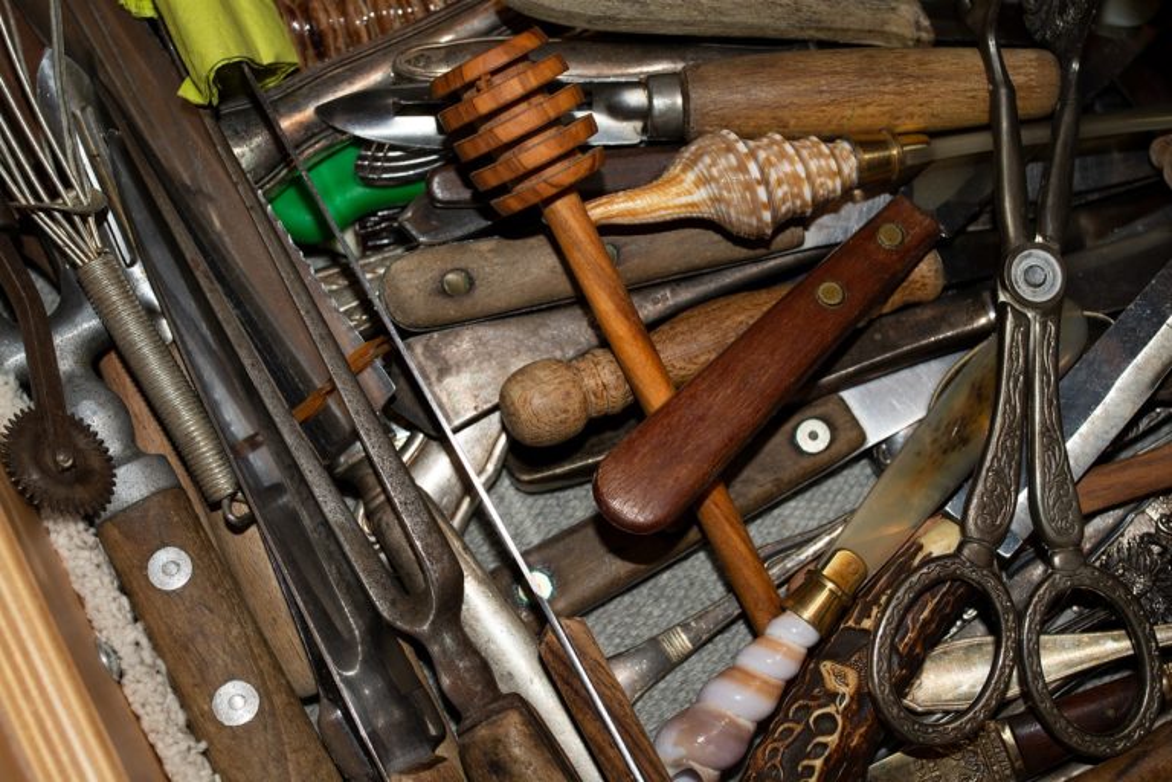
Operator: What is the depth value of the spot at [919, 517]? No need to be exact.
Robot: 442 millimetres.
Operator: What is the depth value of the wooden knife handle at [678, 345]? No need to be exact.
Robot: 449 millimetres.
Operator: What is the depth value of the long wooden handle at [655, 397]? No need to be exact.
Robot: 430 millimetres.
Operator: What is the depth value of the spiral shell handle at [739, 185]? No need to be exact.
Robot: 441 millimetres.
Operator: What is the depth value of the spot at [75, 576]? No need to be exact.
Robot: 426 millimetres.
